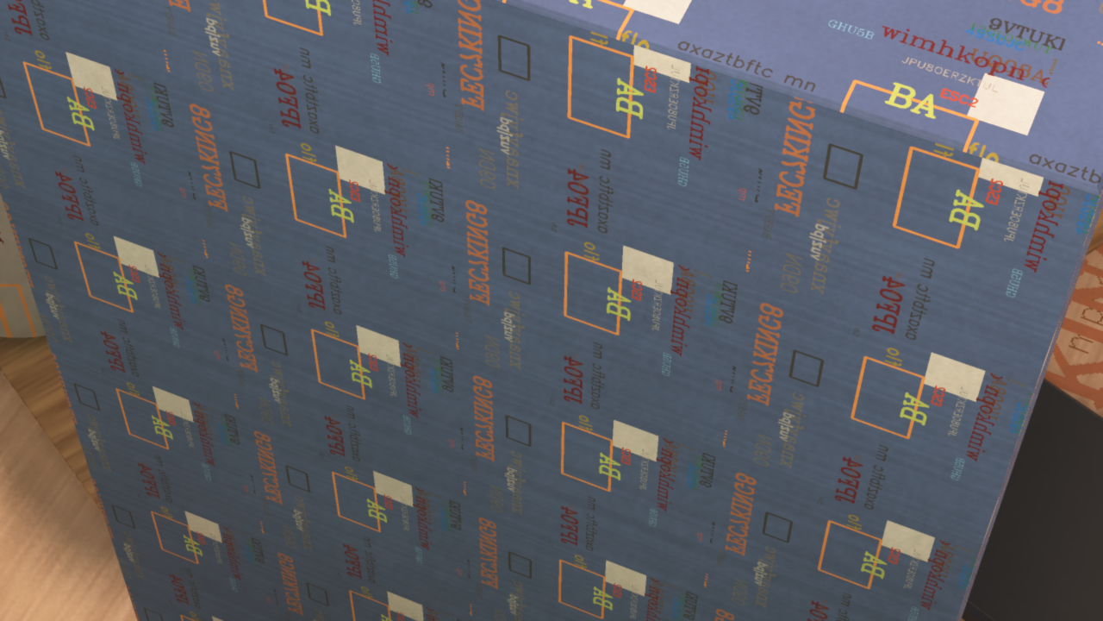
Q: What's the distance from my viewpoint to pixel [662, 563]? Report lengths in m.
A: 0.41
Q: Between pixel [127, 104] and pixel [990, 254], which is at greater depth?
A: pixel [127, 104]
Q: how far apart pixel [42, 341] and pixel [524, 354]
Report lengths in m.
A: 0.28
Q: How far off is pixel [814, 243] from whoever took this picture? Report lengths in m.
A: 0.32
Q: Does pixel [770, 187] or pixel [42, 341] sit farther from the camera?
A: pixel [42, 341]
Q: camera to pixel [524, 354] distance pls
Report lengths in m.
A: 0.38
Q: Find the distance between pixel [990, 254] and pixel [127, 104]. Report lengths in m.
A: 0.15
